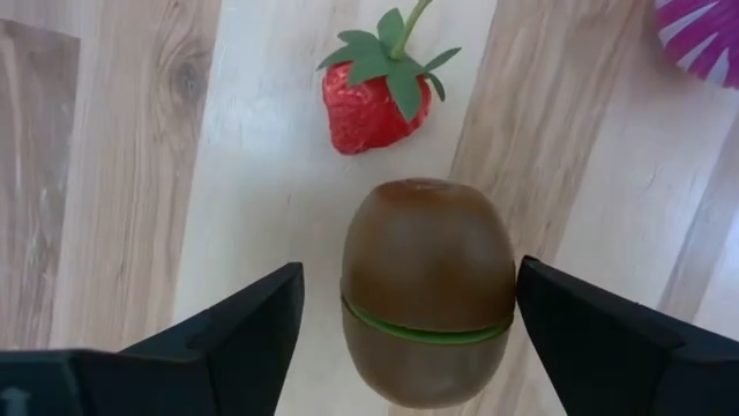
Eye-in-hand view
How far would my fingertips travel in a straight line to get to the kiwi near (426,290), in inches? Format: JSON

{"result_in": 0.6}

